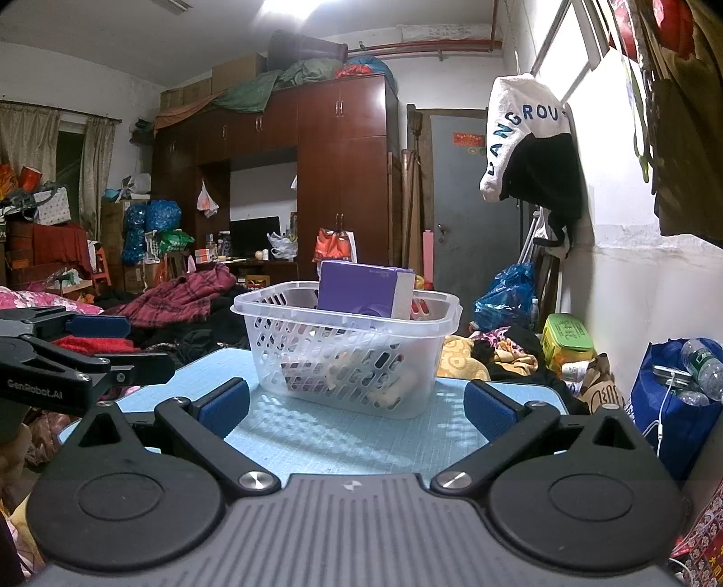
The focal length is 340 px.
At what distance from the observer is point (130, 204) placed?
2859mm

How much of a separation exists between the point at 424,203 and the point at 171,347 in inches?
91.46

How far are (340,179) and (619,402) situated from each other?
2380mm

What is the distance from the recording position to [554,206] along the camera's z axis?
1162 millimetres

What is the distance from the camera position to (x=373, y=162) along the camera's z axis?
2452mm

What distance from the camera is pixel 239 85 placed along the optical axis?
2583mm

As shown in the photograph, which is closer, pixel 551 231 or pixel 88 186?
pixel 551 231

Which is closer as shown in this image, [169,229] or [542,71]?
[542,71]

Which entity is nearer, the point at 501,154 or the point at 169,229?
the point at 501,154

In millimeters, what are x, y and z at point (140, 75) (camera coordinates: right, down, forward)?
(-2642, -2762, 2769)

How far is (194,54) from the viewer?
2667mm

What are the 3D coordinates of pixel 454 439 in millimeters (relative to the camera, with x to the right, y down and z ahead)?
(106, 151, 336)

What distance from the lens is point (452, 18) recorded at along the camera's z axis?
2241 millimetres

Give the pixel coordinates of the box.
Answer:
(365, 291)

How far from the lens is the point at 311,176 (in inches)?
102.56

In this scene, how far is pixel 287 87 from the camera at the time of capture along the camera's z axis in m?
2.503

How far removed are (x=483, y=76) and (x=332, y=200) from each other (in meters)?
1.910

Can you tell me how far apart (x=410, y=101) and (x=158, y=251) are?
277.6cm
